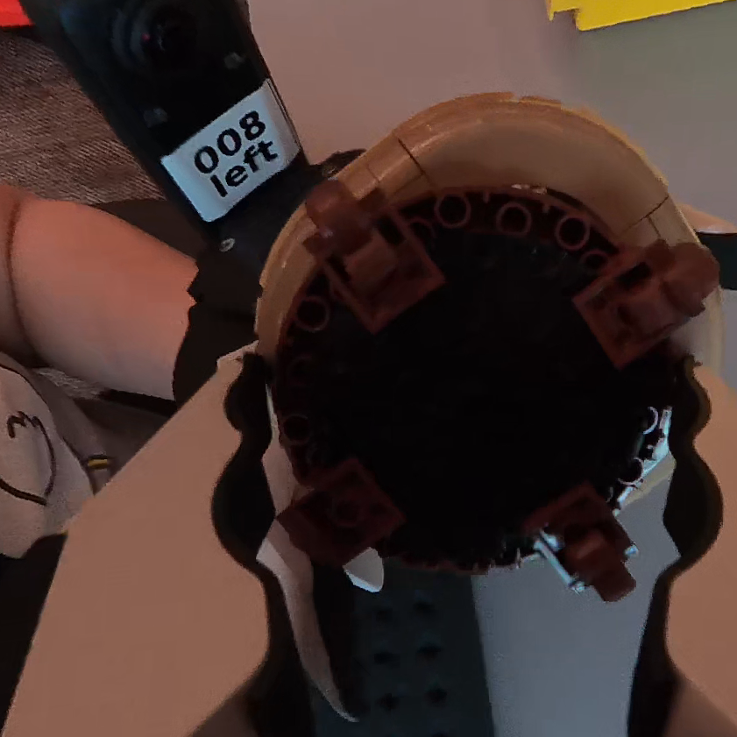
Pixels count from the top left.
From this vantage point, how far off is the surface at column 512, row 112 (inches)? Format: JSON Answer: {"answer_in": 4.9}
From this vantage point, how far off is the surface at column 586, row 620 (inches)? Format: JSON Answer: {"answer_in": 13.5}
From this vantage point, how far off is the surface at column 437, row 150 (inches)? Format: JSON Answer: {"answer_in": 5.0}
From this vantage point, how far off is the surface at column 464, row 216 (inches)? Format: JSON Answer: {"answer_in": 4.8}
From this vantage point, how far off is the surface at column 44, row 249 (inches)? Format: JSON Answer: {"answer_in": 15.8}
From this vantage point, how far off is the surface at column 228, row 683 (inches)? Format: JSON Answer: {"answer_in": 2.8}
